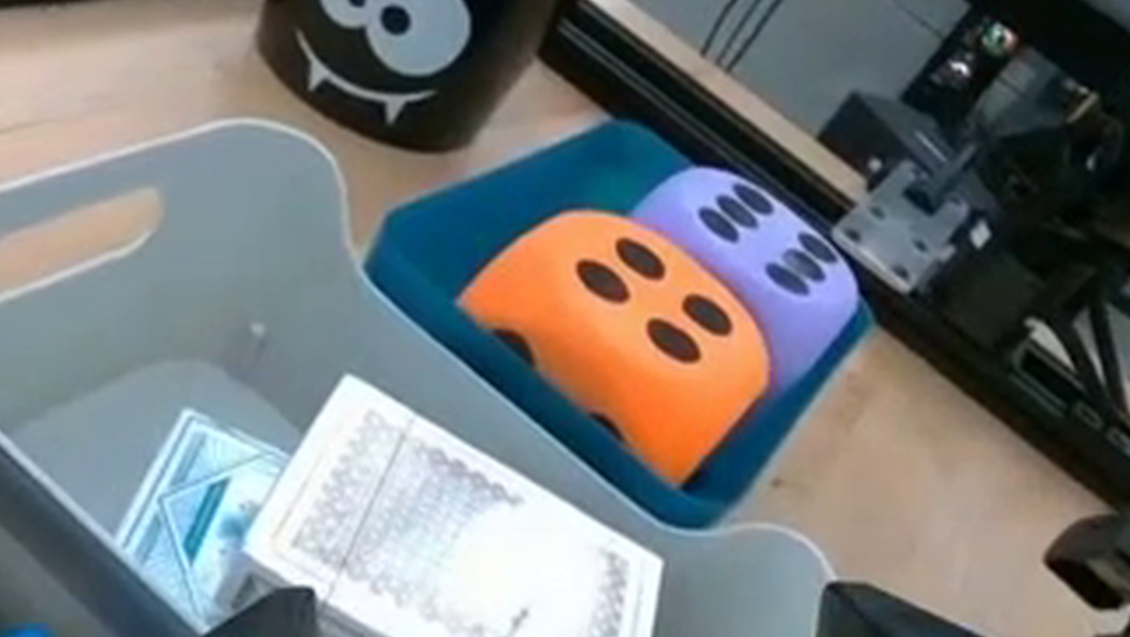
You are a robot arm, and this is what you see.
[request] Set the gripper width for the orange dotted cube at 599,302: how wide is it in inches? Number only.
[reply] 3.0
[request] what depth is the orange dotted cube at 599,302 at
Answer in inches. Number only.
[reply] 12.2
